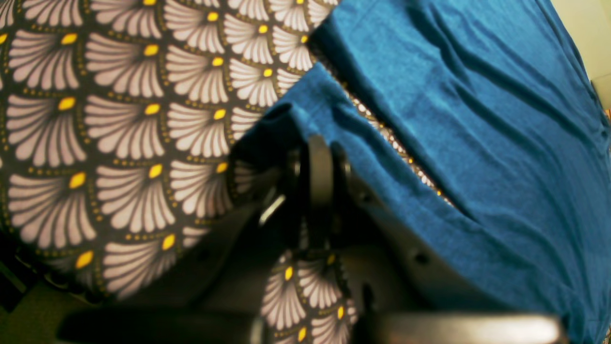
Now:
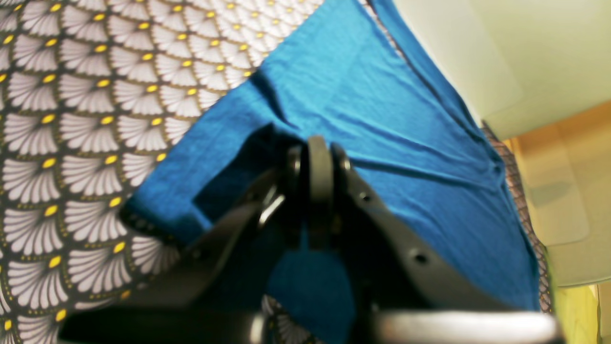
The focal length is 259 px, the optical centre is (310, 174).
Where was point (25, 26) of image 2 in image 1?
out of view
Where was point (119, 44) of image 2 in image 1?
out of view
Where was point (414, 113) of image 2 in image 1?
[539, 47]
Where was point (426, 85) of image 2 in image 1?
[549, 22]
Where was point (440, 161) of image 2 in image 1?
[560, 104]
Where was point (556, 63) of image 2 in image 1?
out of view
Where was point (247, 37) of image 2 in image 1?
out of view
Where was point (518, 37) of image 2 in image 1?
out of view
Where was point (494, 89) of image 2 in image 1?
out of view
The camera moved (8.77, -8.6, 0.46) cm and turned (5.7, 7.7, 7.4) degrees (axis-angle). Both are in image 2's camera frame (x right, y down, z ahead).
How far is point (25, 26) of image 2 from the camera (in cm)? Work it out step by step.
Match in image 1: out of view, so can't triangulate
Depth by eye ~ 16.0 cm
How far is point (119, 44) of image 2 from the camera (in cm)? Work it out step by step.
Match in image 1: out of view, so can't triangulate
Depth by eye ~ 19.2 cm
